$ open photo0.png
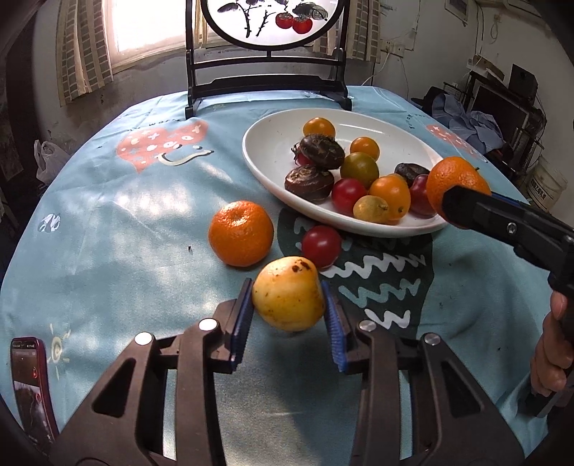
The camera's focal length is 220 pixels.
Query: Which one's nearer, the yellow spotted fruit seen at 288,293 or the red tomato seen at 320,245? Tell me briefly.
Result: The yellow spotted fruit, I think.
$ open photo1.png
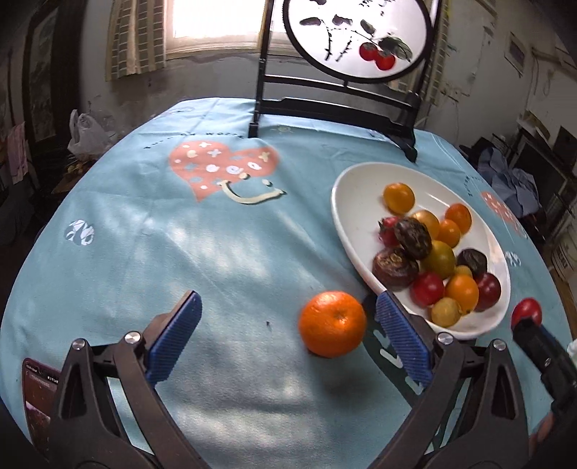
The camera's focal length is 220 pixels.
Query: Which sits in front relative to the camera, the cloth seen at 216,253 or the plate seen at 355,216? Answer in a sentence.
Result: The cloth sits closer.
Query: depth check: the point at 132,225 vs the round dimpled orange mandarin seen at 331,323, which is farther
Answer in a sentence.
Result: The point at 132,225 is deeper.
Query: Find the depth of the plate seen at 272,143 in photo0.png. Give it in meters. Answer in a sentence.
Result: The plate seen at 272,143 in photo0.png sits about 0.257 m away.
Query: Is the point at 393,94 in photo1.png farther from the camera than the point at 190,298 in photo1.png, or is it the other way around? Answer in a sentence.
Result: The point at 393,94 in photo1.png is the farther one.
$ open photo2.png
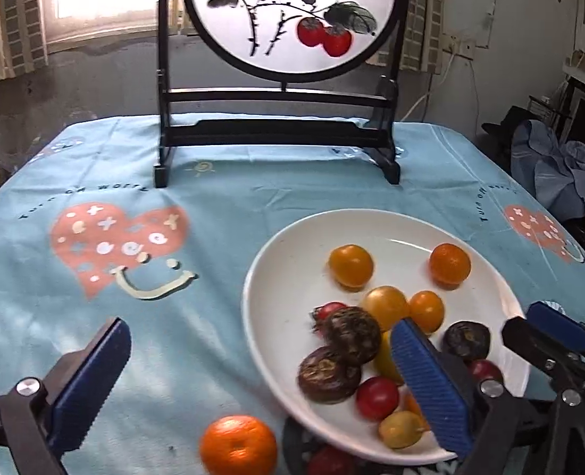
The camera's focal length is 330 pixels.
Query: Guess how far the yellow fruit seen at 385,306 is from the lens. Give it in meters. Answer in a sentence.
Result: That's 0.244 m.
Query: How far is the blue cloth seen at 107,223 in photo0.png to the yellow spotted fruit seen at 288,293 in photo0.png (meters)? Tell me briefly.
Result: About 0.199 m.
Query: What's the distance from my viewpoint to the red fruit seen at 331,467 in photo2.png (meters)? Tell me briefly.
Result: Somewhere near 0.158 m.
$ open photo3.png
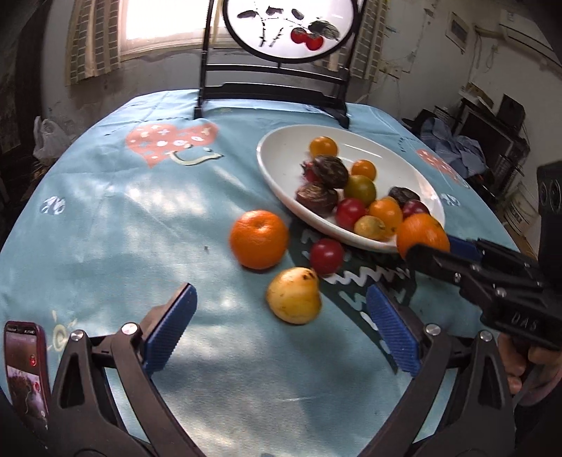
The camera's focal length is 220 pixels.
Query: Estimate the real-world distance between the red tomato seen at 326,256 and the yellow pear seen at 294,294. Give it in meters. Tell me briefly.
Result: Roughly 0.051 m in a straight line.
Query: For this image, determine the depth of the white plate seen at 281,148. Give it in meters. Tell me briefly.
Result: Roughly 0.285 m.
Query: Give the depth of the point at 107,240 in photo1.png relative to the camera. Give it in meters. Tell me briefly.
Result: Depth: 0.168 m.
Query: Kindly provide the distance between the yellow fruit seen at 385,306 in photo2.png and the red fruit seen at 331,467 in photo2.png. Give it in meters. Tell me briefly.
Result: About 0.128 m.
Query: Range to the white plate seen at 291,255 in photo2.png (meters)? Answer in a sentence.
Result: I'd estimate 0.298 m.
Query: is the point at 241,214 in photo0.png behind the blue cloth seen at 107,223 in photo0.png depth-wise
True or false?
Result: False.
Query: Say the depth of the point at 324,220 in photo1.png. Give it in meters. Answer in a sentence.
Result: The depth is 0.235 m.
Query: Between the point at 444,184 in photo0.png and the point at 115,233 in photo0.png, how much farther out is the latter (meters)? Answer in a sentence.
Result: The point at 115,233 in photo0.png sits 0.072 m further back.
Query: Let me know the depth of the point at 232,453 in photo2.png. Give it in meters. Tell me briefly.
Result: About 0.148 m.
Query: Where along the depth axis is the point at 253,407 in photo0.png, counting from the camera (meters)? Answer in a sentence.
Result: The camera is 0.091 m from the point at 253,407 in photo0.png.
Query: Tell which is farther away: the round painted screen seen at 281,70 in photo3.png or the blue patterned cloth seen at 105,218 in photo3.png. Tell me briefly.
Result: The round painted screen.
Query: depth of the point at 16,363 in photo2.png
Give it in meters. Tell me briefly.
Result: 0.176 m or so.
